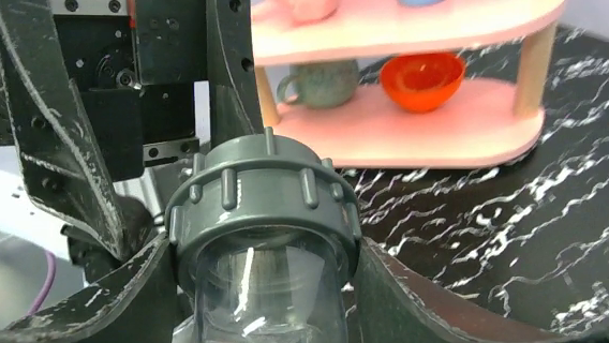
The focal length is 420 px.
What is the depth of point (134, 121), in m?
0.22
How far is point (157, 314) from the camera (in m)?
0.12
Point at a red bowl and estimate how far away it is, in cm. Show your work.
Position in the image: (418, 81)
Edges: (382, 85), (461, 80)
Apparent size = √((461 - 382)² + (85 - 80)²) = 79 px
Actual size ≈ 10.2 cm
Depth = focal length · actual size / apparent size = 420 · 10.2 / 79 = 54.2 cm
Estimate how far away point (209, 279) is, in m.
0.13
